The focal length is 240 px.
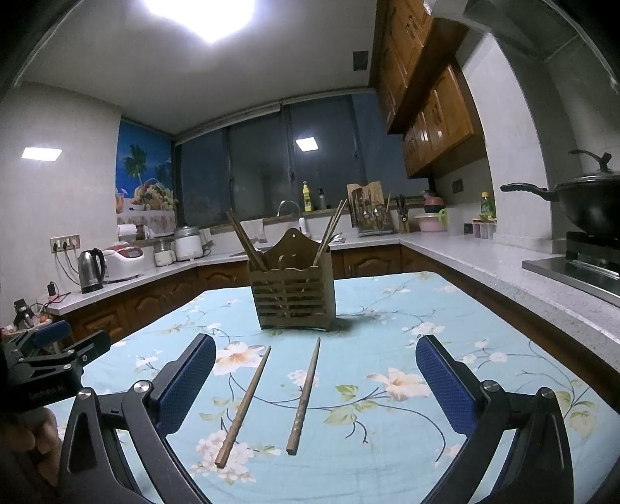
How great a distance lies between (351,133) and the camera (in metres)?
1.974

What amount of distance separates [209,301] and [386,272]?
1.059 metres

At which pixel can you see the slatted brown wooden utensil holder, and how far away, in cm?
[293,297], 42.0 cm

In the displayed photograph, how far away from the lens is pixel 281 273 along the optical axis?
416 millimetres

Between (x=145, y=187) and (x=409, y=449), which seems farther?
(x=145, y=187)

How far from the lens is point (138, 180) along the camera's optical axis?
5.519 feet

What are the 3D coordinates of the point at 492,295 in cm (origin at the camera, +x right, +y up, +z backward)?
(36.9, -6.0, -39.3)

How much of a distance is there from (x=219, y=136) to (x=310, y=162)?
1088 millimetres

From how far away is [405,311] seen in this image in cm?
43.2

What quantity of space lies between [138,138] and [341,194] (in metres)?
2.104

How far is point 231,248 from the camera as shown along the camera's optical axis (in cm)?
212.7

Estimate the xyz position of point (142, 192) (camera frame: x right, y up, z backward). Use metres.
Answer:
(-1.632, 0.702, -1.756)

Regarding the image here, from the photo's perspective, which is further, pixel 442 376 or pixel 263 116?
pixel 263 116

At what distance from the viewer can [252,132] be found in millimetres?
2113

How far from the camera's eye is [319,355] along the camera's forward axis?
0.330 m

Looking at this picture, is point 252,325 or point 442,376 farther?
point 252,325

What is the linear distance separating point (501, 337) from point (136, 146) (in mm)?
2697

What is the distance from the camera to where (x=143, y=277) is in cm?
116.1
